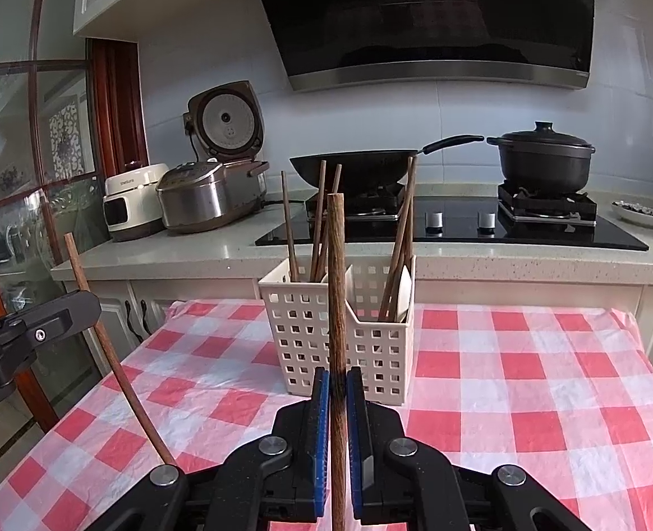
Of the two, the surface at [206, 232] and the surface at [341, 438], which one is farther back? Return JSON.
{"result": "surface at [206, 232]"}

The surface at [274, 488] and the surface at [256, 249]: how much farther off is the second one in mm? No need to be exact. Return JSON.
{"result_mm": 599}

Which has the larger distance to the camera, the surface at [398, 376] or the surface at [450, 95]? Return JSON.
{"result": "surface at [450, 95]"}

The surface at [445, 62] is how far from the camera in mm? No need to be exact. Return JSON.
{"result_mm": 804}

